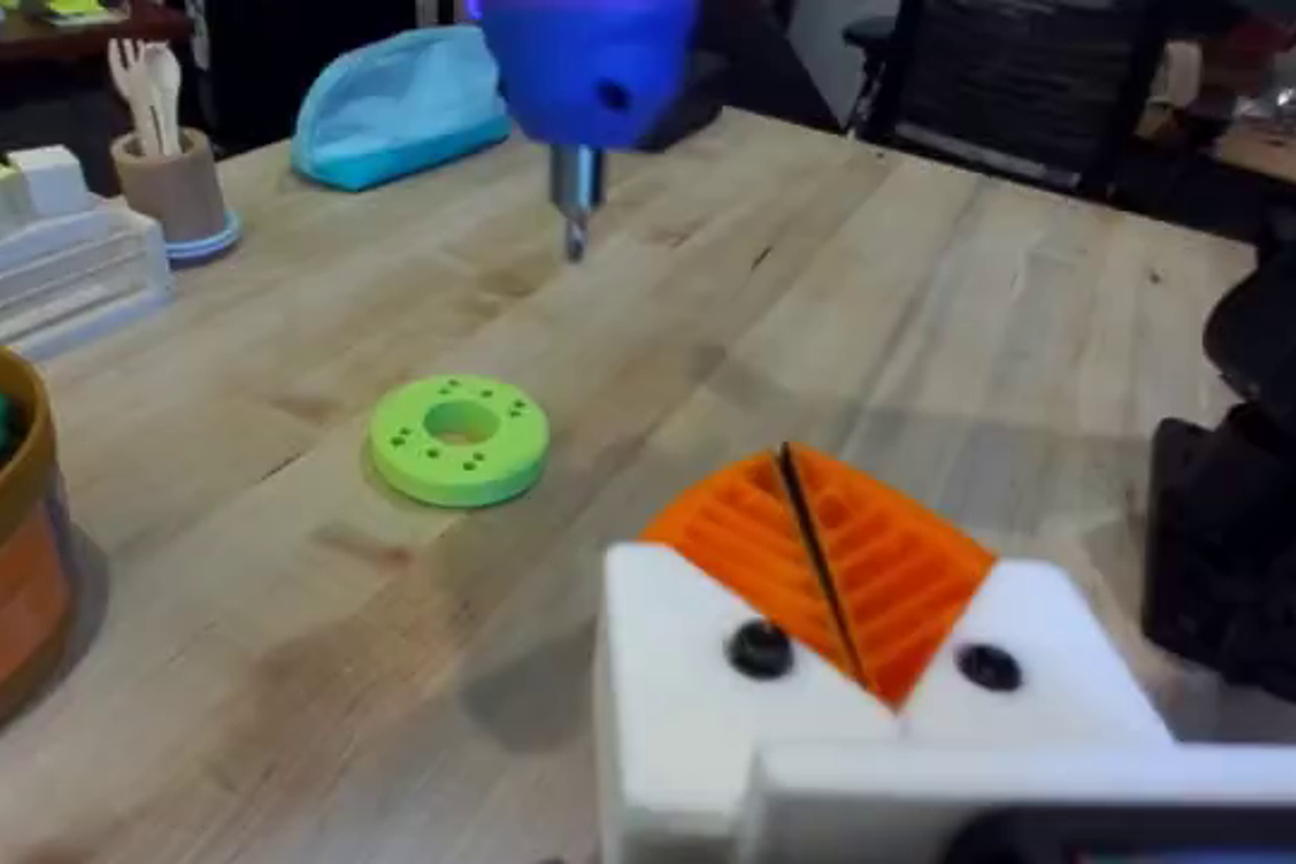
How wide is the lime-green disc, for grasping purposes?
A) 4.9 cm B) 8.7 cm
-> B) 8.7 cm
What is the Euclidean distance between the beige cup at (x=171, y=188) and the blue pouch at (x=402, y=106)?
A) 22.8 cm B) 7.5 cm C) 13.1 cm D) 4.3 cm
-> A) 22.8 cm
